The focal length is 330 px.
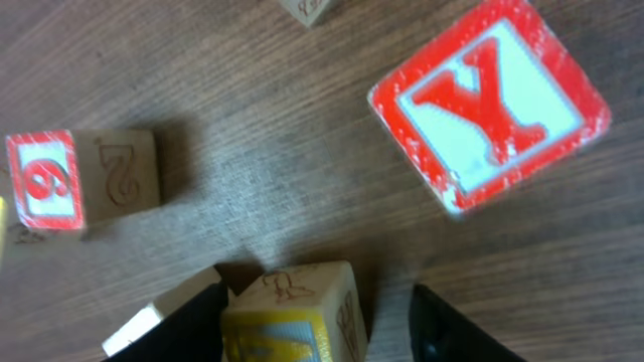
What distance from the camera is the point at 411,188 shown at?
0.09 metres

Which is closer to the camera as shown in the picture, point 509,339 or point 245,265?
point 509,339

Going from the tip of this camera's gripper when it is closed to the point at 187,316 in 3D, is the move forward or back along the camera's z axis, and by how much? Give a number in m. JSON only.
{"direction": "back", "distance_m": 0.024}

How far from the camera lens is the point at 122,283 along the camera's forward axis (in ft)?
0.45

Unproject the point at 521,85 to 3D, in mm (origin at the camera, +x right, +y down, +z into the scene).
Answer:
(36, -17, 57)

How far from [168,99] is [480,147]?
10.5 centimetres

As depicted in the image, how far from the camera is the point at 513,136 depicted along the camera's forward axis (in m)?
0.06

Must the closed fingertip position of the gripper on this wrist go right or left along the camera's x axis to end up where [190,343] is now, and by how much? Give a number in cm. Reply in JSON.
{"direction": "left", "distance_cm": 2.7}

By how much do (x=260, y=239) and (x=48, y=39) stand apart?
0.400 ft

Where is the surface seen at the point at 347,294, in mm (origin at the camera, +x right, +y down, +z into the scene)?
(8, 33, 94)

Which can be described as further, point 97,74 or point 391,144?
point 97,74

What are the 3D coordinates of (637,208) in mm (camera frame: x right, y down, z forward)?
(77, 7, 78)

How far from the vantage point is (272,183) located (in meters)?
0.11

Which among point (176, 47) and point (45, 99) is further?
point (45, 99)

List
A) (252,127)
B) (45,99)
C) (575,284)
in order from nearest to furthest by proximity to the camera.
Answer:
(575,284)
(252,127)
(45,99)

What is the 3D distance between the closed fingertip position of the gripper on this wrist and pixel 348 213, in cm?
2.7

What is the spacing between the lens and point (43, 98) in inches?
5.44

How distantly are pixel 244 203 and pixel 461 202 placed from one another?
0.07 m

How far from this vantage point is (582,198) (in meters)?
0.08

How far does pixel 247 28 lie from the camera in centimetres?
10.5

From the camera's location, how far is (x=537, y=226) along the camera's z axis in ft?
0.28

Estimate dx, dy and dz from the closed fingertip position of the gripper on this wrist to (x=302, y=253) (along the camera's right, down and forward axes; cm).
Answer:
(-0.5, -1.1, 1.3)

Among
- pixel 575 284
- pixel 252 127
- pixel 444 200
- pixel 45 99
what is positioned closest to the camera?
pixel 444 200

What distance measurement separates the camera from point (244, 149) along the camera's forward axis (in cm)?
11.0

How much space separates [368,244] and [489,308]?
0.124ft

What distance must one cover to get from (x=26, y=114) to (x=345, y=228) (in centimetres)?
15.0

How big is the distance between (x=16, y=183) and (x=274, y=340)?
96 millimetres
